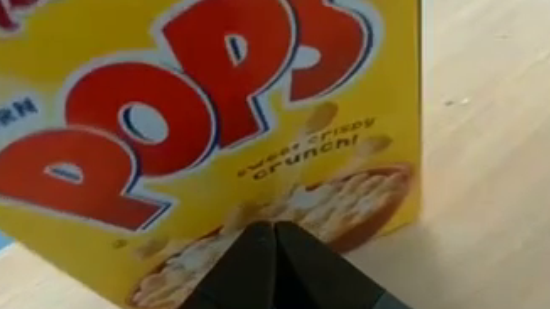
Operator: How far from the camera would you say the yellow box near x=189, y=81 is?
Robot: It's about 76 mm away.
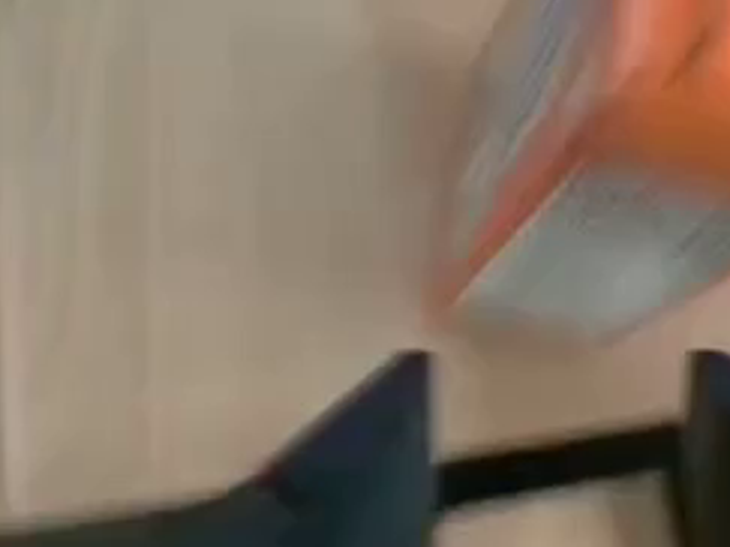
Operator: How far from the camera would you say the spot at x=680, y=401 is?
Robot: It's about 231 mm away.
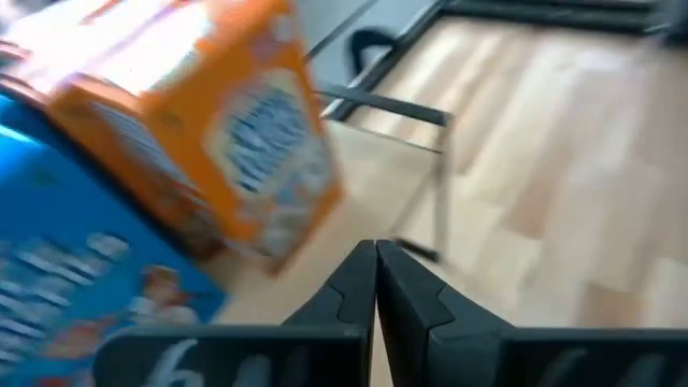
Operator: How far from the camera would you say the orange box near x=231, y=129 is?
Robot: It's about 132 mm away.
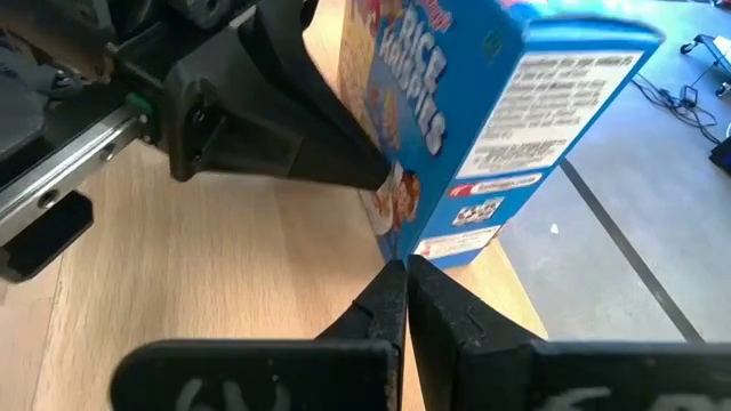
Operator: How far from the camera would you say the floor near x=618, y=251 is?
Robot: It's about 1566 mm away.
